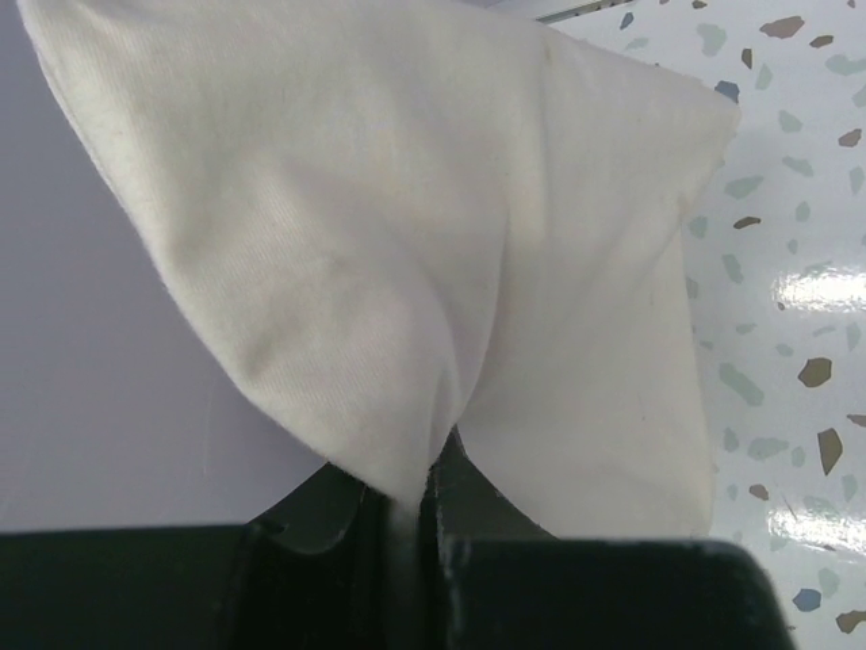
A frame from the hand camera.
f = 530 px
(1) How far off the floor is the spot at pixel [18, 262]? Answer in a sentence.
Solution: Its height is 238 mm.
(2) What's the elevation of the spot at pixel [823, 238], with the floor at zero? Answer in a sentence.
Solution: It's 0 mm up.
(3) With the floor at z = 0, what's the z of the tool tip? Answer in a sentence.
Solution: I'd estimate 246 mm.
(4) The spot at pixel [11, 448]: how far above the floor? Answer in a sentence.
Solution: It's 244 mm up.
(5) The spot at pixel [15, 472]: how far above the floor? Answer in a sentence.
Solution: It's 243 mm up.
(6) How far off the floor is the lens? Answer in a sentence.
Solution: It's 369 mm up.
